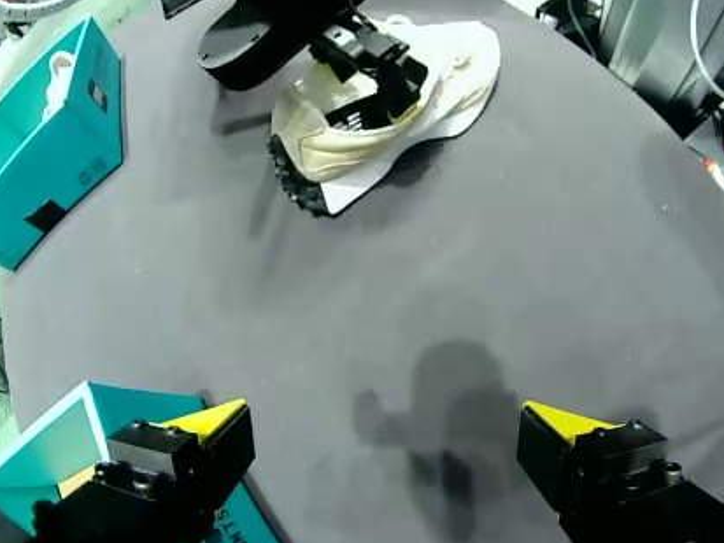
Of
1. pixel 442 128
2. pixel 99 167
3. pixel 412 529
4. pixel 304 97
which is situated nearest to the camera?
pixel 412 529

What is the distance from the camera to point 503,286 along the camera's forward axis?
0.980 ft

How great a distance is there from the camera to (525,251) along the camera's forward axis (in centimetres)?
30.6

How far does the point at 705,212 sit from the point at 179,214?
1.973ft

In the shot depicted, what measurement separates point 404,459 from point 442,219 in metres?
0.21

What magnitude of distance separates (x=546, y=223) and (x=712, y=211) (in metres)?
0.24

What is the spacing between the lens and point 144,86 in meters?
0.50

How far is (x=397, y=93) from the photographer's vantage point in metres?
0.24

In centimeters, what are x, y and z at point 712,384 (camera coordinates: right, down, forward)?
(33.8, 11.2, 22.7)

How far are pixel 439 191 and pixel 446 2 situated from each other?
0.36 m

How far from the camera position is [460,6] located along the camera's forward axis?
44.2 centimetres

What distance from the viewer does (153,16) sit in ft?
2.04

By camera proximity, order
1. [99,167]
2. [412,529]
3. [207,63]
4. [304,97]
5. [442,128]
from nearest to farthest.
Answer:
[207,63] → [412,529] → [304,97] → [442,128] → [99,167]

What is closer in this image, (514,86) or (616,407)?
(616,407)

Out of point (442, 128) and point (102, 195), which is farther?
point (102, 195)

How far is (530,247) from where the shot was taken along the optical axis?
1.003 ft

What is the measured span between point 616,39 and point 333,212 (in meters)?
0.74

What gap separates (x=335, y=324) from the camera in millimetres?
311

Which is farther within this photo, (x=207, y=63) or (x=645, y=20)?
(x=645, y=20)

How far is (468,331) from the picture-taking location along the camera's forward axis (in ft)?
0.95

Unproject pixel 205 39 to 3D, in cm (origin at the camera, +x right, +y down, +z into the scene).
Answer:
(-10.8, -15.3, 19.6)

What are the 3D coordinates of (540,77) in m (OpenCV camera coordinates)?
(0.212, -0.240, 0.372)

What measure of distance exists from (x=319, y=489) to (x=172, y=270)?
258 mm
